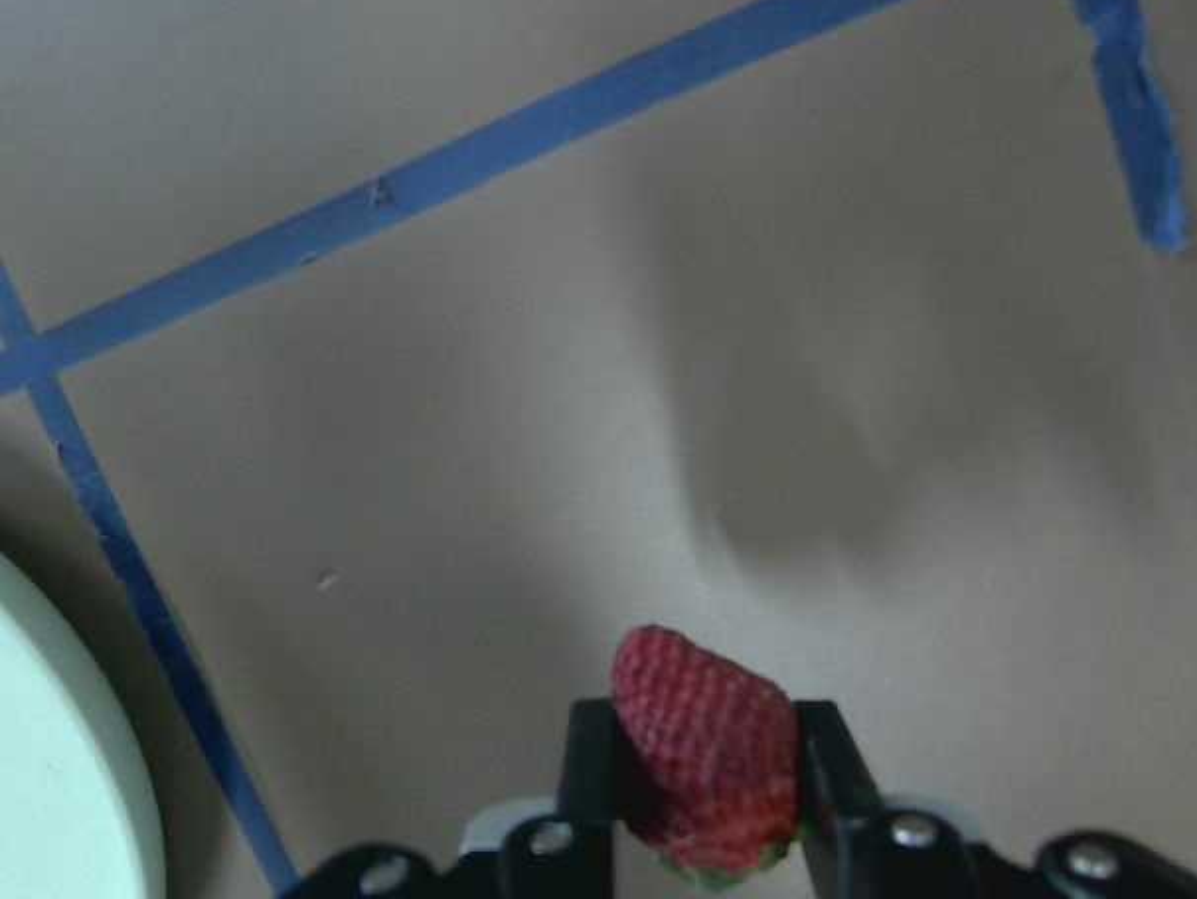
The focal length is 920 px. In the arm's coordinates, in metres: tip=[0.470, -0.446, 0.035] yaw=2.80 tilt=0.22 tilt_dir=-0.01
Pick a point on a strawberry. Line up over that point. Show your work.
Strawberry: at (708, 726)
Going straight down, the gripper lands at: (704, 758)
Offset right in the picture ≈ 0.003 m
Offset up in the picture ≈ 0.015 m
Picture right, in the arm's axes = (cos(yaw), sin(yaw)) = (cos(2.80), sin(2.80)) = (-0.942, 0.335)
Picture up, in the arm's axes = (-sin(yaw), cos(yaw)) = (-0.335, -0.942)
Move = offset right * picture right + offset up * picture up = 0.003 * (-0.942, 0.335) + 0.015 * (-0.335, -0.942) = (-0.008, -0.013) m
New position = tip + move = (0.470, -0.446) + (-0.008, -0.013) = (0.462, -0.459) m
Length of the move = sqrt((-0.008)^2 + (-0.013)^2) = 0.015 m
Lined up before the move (within 0.02 m)? 0.015 < 0.02, so yes
